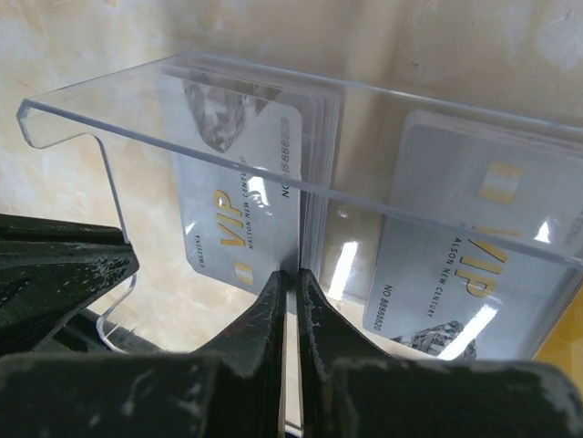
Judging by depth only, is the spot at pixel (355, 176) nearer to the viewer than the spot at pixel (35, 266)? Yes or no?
No.
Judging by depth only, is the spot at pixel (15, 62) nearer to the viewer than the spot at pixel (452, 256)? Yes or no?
No.
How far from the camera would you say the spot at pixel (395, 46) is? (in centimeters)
11.0 cm.
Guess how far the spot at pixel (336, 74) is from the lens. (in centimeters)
12.1 cm.
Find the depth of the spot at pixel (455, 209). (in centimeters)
11.1 cm.
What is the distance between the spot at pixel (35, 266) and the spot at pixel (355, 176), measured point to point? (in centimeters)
10.1 cm.
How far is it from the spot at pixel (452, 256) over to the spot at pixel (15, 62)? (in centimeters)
20.1 cm.
